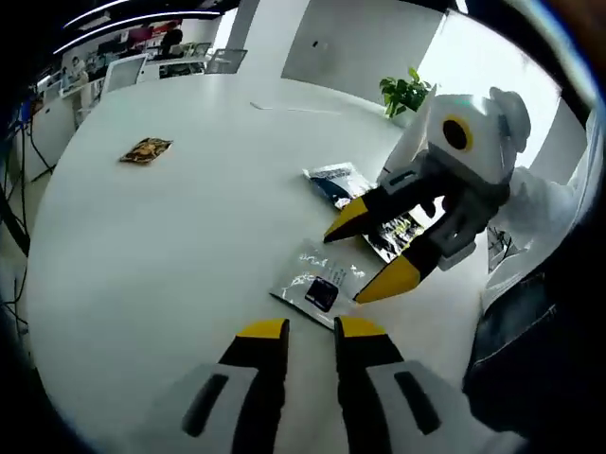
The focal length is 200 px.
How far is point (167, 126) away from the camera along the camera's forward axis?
0.780 ft

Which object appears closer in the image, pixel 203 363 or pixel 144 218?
pixel 203 363

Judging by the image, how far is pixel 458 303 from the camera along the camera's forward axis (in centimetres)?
18.4

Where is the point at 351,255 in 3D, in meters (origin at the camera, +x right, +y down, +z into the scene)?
(0.042, 0.027, 0.181)

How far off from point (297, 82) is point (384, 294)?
1.126m

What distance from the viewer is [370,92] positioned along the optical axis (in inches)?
83.92

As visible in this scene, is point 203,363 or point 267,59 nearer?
point 203,363

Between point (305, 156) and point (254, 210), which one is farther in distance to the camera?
point (305, 156)

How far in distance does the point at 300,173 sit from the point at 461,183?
18.3 centimetres

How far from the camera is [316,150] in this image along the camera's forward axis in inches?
12.03

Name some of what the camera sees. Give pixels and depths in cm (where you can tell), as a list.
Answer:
- clear sachet [320,284]
- round white table [170,246]: 12.8 cm
- gold packet [145,149]: 18.3 cm
- potted plant [405,92]: 77.3 cm

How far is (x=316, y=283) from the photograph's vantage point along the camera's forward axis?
150 millimetres

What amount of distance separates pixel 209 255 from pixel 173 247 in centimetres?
3.1

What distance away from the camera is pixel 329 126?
42.9 centimetres

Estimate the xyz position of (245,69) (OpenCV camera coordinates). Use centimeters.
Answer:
(-79.0, -204.0, 189.5)

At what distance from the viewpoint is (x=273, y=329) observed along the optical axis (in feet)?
0.299

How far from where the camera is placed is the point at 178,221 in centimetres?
14.4

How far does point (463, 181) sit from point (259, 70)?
114.14 inches
